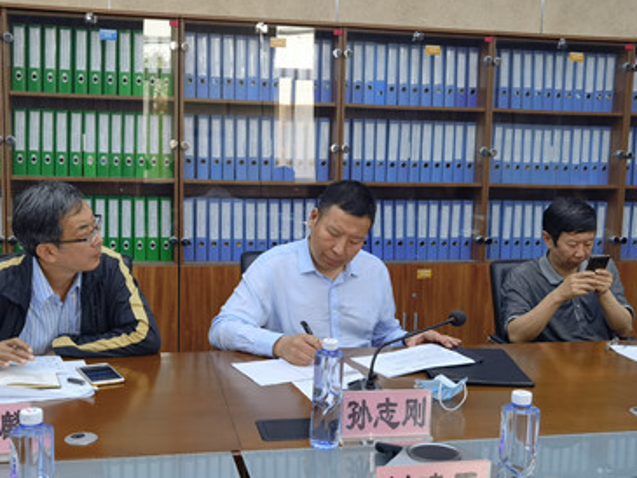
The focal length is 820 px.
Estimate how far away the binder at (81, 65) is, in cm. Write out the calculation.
Endpoints: (81, 28), (80, 94)
Actual size ≈ 32.5 cm
Size in the image = √((81 - 80)² + (94 - 28)²) = 66 px
Distance from the camera = focal length · actual size / size in the image = 820 · 32.5 / 66 = 403.8 cm
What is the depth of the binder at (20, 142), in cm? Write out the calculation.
Endpoints: (19, 109), (19, 175)
Actual size ≈ 32.6 cm
Size in the image = 175 - 109 = 66 px
Distance from the camera = focal length · actual size / size in the image = 820 · 32.6 / 66 = 405.0 cm
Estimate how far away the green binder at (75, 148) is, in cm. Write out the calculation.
Endpoints: (75, 111), (75, 176)
Actual size ≈ 32.4 cm
Size in the image = 176 - 111 = 65 px
Distance from the camera = focal length · actual size / size in the image = 820 · 32.4 / 65 = 408.7 cm
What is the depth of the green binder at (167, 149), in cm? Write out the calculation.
Endpoints: (168, 114), (167, 178)
Actual size ≈ 32.5 cm
Size in the image = √((168 - 167)² + (178 - 114)²) = 64 px
Distance from the camera = focal length · actual size / size in the image = 820 · 32.5 / 64 = 416.4 cm
